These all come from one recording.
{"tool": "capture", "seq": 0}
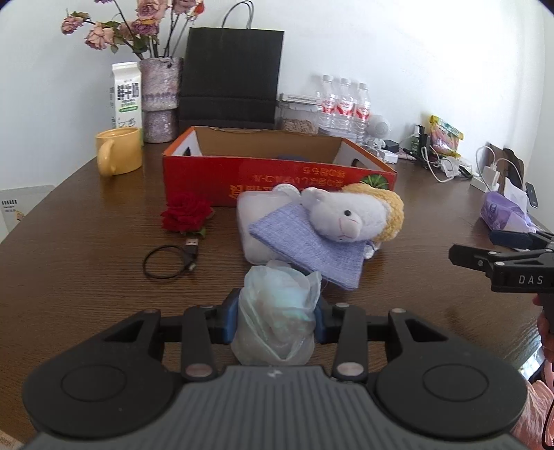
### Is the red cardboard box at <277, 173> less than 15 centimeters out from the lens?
No.

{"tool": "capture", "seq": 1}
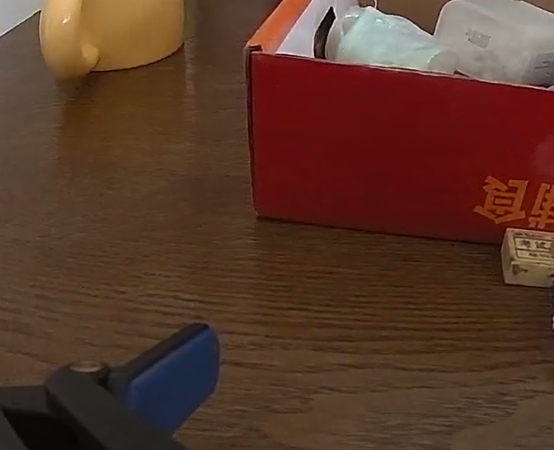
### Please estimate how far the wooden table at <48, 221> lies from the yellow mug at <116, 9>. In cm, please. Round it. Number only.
16

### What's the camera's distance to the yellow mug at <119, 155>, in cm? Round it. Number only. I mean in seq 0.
40

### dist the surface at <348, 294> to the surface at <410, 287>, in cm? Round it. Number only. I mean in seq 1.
2

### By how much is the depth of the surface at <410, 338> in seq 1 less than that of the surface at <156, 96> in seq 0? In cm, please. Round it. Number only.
35

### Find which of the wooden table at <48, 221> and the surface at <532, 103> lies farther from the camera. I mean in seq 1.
wooden table at <48, 221>

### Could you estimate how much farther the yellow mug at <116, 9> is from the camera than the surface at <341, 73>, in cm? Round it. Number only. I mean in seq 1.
15

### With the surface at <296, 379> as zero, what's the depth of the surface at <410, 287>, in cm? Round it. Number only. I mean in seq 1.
3

